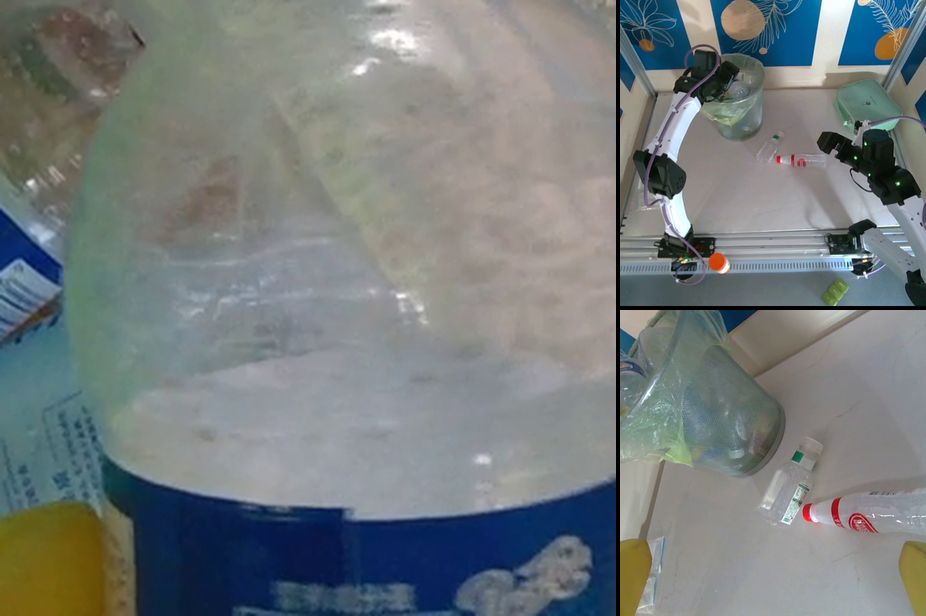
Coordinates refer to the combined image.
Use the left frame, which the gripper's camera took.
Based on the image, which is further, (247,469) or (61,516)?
(61,516)

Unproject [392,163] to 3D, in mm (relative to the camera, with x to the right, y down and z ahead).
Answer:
(7, -12, 73)

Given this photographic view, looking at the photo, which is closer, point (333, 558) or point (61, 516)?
point (333, 558)

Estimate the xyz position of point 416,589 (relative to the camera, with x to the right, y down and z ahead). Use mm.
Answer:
(8, 21, 71)

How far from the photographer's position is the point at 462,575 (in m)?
0.071

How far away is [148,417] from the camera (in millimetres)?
80

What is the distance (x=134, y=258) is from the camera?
8.2 centimetres

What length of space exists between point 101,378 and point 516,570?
0.128ft

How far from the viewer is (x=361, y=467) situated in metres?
0.071

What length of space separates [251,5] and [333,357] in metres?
0.033

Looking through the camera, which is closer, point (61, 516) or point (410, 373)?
point (410, 373)

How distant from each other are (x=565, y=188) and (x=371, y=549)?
3.3 centimetres

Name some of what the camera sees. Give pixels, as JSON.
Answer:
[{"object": "clear plastic bottle", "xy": [388, 303]}]

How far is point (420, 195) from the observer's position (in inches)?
2.88

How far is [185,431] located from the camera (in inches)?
3.04

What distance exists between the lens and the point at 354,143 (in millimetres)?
74

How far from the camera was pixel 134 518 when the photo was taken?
0.268ft
